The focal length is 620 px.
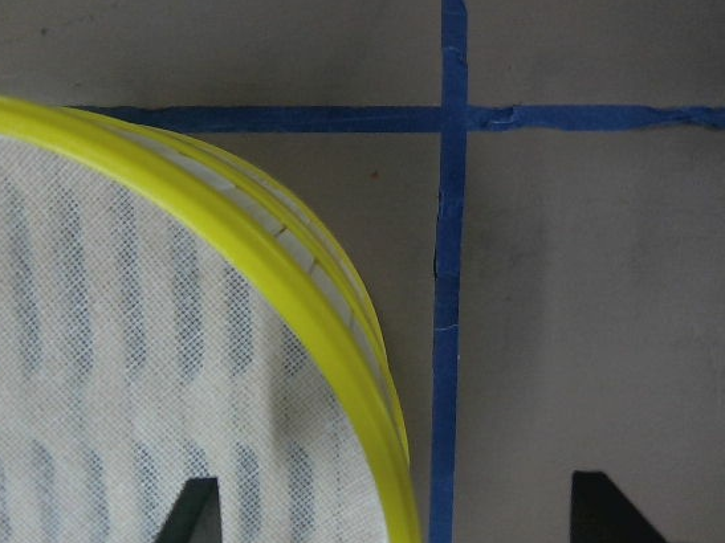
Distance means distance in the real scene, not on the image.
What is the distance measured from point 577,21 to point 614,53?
0.019m

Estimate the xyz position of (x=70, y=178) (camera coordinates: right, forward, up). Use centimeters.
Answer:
(-7.5, 15.6, 2.4)

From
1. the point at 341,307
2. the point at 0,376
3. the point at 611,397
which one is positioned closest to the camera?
the point at 341,307

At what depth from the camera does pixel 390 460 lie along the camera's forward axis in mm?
140

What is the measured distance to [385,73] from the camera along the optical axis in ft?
0.781

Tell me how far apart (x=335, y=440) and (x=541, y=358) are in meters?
0.123

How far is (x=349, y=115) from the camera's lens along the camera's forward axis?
0.240 meters

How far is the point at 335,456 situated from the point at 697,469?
185 millimetres

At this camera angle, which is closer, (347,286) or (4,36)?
(347,286)

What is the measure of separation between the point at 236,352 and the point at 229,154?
0.092m

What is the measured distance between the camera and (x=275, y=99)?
23.8 cm

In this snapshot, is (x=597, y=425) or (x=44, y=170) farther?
(x=597, y=425)

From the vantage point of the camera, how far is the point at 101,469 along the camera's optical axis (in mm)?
176

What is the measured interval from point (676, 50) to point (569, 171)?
6.0 centimetres

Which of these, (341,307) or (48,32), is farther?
(48,32)

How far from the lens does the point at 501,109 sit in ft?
0.792

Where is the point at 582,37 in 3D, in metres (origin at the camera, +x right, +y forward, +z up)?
(0.084, 0.238, 0.090)

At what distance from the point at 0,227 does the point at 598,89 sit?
212 mm

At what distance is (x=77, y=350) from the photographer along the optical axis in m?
0.169

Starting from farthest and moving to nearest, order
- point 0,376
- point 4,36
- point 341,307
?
1. point 4,36
2. point 0,376
3. point 341,307

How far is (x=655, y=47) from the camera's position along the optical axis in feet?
0.785

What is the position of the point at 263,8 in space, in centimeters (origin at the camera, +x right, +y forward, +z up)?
(-3.8, 23.3, 10.0)

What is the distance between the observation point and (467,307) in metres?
0.253
